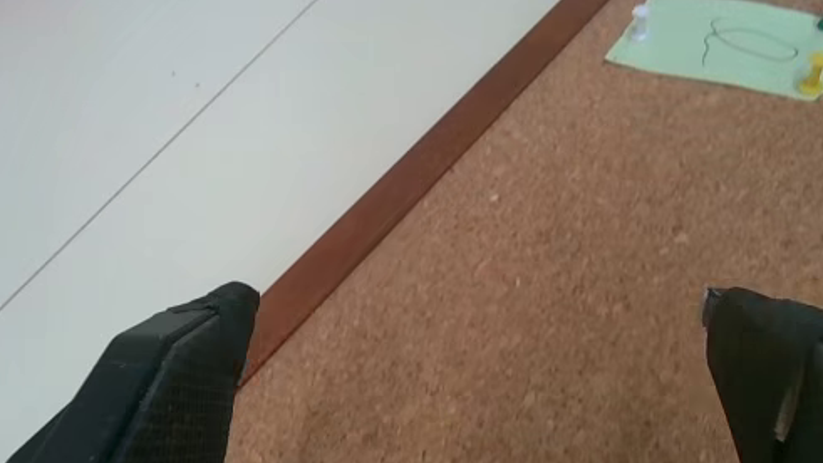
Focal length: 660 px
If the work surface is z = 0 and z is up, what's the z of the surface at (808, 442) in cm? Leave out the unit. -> 7.7
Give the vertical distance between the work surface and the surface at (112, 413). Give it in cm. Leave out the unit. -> 10.2
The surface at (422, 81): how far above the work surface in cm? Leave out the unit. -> 0.0
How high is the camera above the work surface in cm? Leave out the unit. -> 15.4
